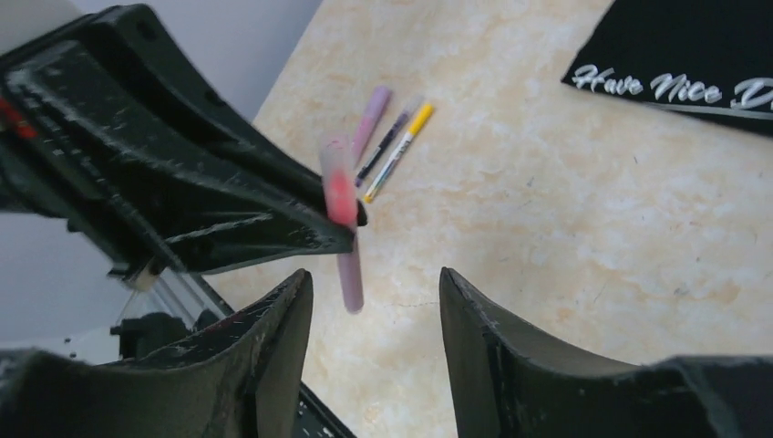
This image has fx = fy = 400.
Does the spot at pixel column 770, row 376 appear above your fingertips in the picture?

no

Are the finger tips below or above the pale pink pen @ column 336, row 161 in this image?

below

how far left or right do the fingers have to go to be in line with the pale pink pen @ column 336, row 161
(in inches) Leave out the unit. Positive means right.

-0.6

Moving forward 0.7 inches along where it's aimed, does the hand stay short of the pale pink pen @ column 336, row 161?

yes

